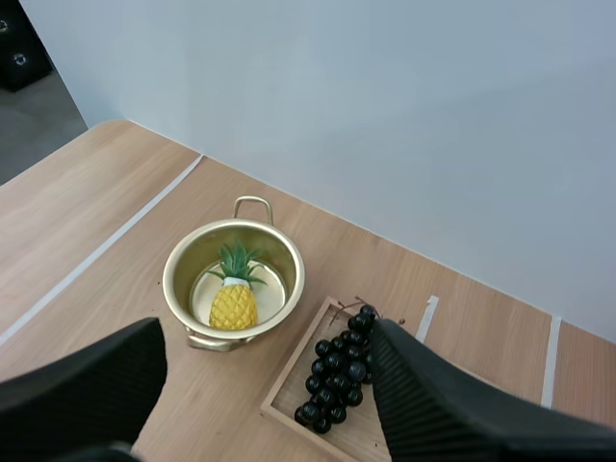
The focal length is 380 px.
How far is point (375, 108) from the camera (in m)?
0.430
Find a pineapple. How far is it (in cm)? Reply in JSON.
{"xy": [234, 305], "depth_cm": 43.5}
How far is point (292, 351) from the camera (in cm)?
46.8
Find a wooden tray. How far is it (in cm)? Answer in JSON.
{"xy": [356, 440], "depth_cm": 40.6}
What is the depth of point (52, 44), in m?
0.652
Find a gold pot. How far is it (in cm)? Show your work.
Pixel: (189, 288)
Opposite edges: (174, 313), (291, 240)
Apparent span = √((291 − 174)² + (313 − 240)²) = 138 px
Actual span ≈ 16.4 cm
Depth = focal length × actual span / apparent span = 380 × 16.4 / 138 = 45.2 cm
